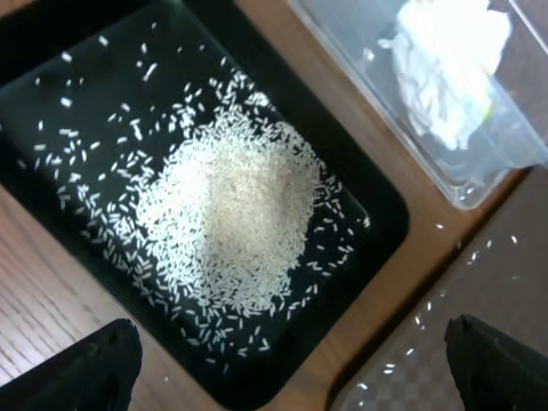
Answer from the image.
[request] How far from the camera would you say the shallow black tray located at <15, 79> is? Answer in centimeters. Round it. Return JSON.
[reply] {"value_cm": 25}
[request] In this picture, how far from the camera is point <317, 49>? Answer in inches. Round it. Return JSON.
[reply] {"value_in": 13}
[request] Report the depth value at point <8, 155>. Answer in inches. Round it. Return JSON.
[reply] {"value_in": 9}
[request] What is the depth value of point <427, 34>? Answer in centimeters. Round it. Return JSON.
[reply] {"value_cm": 24}
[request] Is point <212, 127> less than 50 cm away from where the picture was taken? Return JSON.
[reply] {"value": true}
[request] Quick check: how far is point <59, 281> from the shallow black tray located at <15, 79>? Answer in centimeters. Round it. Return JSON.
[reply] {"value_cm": 14}
